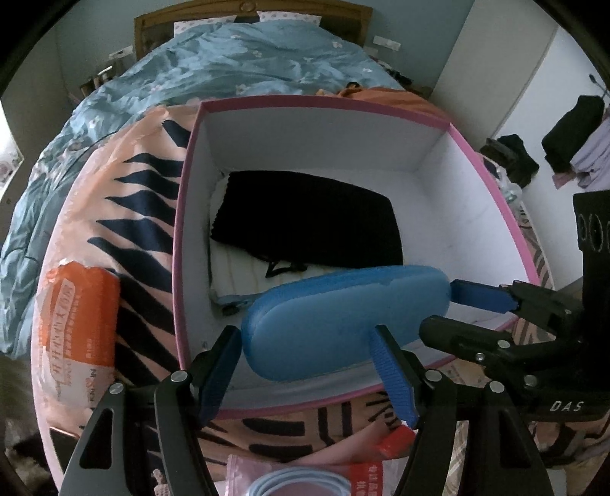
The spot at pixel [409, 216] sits 11 inches from the camera.
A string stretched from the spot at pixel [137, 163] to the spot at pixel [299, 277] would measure 11 inches.
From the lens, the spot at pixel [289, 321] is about 4 inches away.
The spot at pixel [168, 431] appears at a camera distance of 2 inches.
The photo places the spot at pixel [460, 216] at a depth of 10 inches.
